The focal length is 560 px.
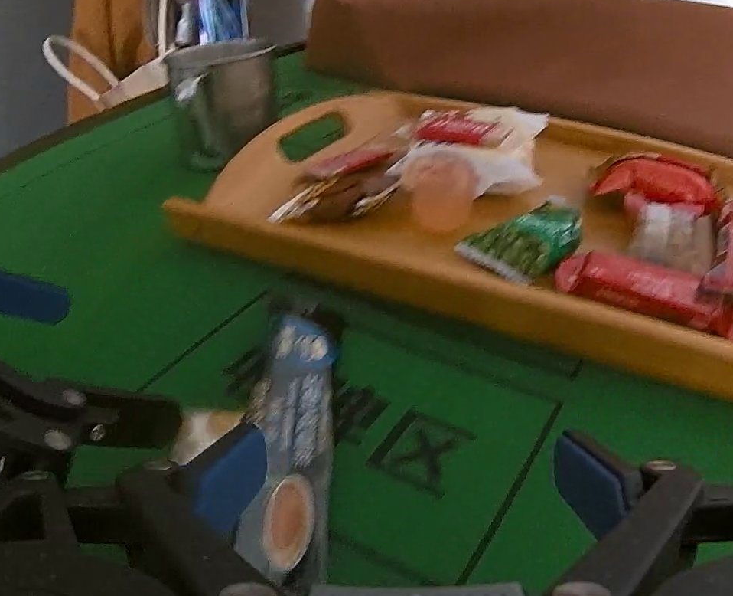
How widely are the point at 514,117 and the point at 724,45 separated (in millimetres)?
302

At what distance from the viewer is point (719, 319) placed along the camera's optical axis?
0.220 m

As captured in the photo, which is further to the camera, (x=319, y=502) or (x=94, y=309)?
(x=94, y=309)

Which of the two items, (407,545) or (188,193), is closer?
(407,545)

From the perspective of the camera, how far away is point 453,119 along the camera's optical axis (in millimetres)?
370

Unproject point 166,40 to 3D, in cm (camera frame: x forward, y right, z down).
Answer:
(95.0, -38.4, -47.7)

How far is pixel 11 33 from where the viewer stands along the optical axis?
995 millimetres

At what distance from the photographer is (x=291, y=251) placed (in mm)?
288

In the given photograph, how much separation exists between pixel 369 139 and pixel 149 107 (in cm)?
32.1

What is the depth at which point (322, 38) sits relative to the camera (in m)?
0.629

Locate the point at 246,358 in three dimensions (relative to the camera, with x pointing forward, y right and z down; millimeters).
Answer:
(252, -54, 27)

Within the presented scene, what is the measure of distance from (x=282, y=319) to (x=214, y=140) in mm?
218

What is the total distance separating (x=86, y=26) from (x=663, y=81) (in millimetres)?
1031

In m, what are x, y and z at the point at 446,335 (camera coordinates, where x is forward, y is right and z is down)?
(0.256, 0.036, 0.017)

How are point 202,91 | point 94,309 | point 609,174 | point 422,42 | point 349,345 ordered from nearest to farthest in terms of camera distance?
point 349,345, point 94,309, point 609,174, point 202,91, point 422,42

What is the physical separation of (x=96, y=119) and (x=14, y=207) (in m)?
0.201

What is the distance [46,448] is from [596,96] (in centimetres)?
50.1

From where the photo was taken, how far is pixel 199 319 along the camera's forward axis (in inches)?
10.85

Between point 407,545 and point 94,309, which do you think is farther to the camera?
point 94,309

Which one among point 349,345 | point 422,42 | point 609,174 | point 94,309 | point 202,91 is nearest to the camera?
point 349,345

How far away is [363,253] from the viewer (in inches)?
10.42

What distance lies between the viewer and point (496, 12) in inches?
20.45

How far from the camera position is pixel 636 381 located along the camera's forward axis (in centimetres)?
22.3
